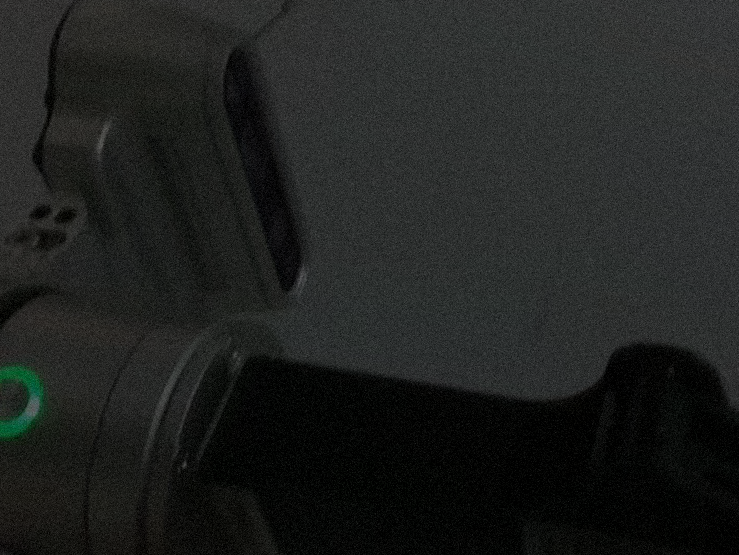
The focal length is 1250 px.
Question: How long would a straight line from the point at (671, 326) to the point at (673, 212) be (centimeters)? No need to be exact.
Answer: 7

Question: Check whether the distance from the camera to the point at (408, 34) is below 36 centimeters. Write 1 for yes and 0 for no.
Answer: 0

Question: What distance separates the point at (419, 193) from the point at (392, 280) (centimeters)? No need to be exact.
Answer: 5

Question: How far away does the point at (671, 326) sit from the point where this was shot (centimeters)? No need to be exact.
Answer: 79

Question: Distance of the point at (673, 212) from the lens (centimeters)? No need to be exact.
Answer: 78

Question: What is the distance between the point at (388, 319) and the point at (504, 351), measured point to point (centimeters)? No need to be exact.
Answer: 8

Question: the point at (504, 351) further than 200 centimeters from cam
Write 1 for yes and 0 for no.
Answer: 0

